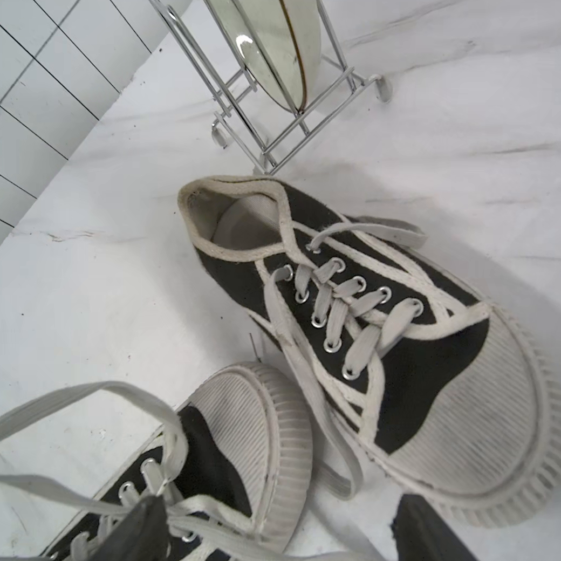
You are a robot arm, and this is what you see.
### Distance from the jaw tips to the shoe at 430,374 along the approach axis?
Roughly 2.8 inches

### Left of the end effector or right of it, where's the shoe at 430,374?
Right

